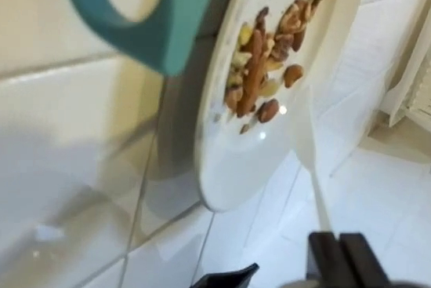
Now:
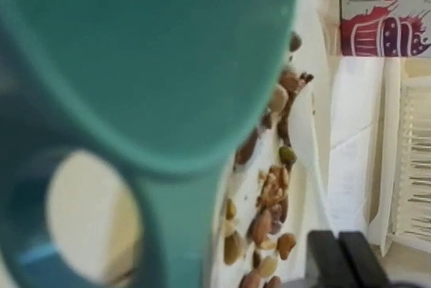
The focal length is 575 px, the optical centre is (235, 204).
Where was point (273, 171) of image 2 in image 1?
[297, 3]
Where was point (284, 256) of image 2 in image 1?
[288, 84]
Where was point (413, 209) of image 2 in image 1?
out of view
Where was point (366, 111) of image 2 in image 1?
out of view
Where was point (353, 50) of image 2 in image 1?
out of view
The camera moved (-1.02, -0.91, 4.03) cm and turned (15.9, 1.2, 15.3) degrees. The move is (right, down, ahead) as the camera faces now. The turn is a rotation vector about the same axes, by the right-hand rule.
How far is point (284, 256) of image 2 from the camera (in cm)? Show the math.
Match in image 1: (288, 84)
Lens distortion: small
Without the rotation = (288, 84) rotated by (-15.9, -1.2, -15.3) degrees = (263, 236)
Parallax in x = 263 − 284 = -21 px
Pixels from centre = 263 − 235 = 28 px
Depth = (focal length × move right − pixels from centre × move ahead) / parallax = (575 × (-1.02) − 28 × 4.03) / (-21) = (-586.5 − 112.84) / (-21) = -699.34 / (-21) = 33.3 cm
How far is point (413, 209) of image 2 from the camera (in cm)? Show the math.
Match in image 1: out of view, so can't triangulate
Depth by eye ≈ 112.3 cm
